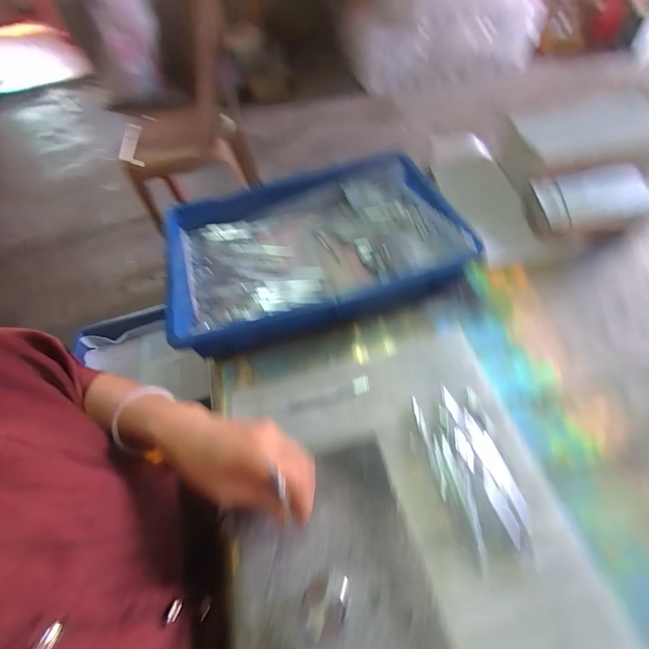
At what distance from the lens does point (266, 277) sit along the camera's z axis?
0.521 meters

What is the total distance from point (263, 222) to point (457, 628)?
0.596m

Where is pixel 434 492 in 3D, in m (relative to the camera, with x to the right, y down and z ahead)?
(0.115, 0.177, 0.343)

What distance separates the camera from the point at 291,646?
252 millimetres

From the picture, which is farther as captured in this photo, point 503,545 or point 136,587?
point 503,545

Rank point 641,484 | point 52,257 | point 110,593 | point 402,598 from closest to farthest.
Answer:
point 110,593
point 402,598
point 641,484
point 52,257

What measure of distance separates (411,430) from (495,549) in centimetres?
13.1

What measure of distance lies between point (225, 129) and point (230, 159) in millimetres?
143

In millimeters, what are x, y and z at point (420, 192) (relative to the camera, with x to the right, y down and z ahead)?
(159, -219, 542)

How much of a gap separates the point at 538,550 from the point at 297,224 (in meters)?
0.555

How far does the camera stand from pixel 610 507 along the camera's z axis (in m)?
0.328

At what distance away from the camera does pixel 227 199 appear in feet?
1.855

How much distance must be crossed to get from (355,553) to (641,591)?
25.0cm

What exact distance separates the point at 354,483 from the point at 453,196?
0.614 m

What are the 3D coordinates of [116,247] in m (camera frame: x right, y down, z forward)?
(-1.002, -0.373, 1.573)

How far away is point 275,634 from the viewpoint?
25.7cm

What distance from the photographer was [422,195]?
0.537m

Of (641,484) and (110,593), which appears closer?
(110,593)

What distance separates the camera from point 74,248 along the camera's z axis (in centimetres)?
164.7

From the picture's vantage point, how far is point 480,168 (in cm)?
65.5

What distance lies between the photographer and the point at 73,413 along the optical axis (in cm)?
27.5

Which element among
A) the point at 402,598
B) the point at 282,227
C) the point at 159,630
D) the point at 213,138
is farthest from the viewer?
the point at 213,138

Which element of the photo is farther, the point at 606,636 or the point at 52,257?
the point at 52,257
